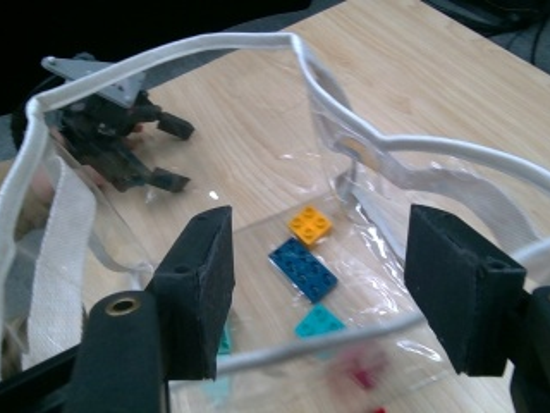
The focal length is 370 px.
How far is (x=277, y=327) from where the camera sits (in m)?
0.329

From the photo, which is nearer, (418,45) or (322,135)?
(322,135)

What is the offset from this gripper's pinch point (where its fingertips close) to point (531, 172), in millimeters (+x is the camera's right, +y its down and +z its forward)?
(95, -21, 40)

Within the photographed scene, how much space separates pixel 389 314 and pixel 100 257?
9.69 inches

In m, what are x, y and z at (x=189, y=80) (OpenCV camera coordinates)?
(-0.119, -0.178, 0.530)

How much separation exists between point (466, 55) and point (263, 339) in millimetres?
450

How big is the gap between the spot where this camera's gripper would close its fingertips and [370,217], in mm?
277

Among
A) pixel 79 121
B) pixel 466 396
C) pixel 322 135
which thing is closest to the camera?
pixel 322 135

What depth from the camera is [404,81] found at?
18.88 inches

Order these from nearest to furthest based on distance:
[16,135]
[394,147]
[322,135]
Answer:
[394,147] < [322,135] < [16,135]

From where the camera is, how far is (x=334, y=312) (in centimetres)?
33.0

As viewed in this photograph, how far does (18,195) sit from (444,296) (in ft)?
0.630

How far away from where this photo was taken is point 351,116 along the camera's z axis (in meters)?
0.184

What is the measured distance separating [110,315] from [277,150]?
38.6cm

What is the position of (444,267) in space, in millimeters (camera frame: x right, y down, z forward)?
(38, 14, 82)

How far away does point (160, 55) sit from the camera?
27.4 centimetres

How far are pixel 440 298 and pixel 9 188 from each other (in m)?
0.193

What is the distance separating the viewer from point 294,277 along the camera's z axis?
34.1cm

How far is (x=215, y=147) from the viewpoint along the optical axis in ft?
1.492

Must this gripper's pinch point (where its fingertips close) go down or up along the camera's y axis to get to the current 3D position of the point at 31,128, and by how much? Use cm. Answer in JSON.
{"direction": "up", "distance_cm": 4.8}

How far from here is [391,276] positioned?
0.342m

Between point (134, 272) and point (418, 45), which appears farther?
point (418, 45)

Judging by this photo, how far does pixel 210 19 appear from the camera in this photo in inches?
53.76

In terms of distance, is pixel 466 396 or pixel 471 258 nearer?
pixel 471 258

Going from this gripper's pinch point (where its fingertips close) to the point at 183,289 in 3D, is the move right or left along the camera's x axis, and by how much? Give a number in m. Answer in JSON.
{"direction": "left", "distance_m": 0.030}

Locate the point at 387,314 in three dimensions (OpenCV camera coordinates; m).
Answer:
(0.099, 0.094, 0.324)

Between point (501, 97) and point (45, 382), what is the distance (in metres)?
0.524
